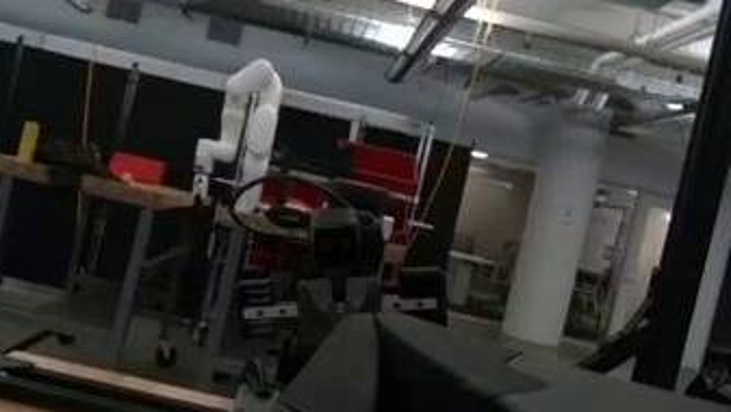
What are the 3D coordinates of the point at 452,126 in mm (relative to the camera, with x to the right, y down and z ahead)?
(521, -483, 4363)

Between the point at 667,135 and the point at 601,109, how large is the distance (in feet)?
1.488

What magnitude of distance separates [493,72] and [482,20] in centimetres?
47.8

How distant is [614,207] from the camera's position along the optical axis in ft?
14.135

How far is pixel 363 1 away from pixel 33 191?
2050 mm

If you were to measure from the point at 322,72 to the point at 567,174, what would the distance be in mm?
1595

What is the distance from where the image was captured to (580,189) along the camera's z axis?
167.32 inches

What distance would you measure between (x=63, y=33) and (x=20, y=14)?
28.9 centimetres

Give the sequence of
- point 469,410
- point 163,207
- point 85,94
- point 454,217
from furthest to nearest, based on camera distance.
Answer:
1. point 454,217
2. point 85,94
3. point 163,207
4. point 469,410

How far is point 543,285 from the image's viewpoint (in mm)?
4211

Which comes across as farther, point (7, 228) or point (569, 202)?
point (569, 202)

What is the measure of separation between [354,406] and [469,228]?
4.217 metres

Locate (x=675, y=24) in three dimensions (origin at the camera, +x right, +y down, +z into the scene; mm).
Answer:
(1536, -900, 3608)

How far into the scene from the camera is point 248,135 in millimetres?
2176

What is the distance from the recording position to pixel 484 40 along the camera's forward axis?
4171mm

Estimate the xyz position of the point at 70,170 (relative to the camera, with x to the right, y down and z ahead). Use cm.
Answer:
(-97.9, -11.9, 226.8)

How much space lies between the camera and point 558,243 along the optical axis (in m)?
4.223

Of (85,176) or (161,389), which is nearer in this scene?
(161,389)

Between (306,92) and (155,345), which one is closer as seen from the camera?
(155,345)

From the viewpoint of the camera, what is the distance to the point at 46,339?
8.373 ft

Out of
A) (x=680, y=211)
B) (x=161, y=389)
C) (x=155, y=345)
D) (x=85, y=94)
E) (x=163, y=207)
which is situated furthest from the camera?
(x=85, y=94)

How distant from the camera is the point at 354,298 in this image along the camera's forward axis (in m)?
0.607

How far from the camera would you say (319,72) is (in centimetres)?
433.5
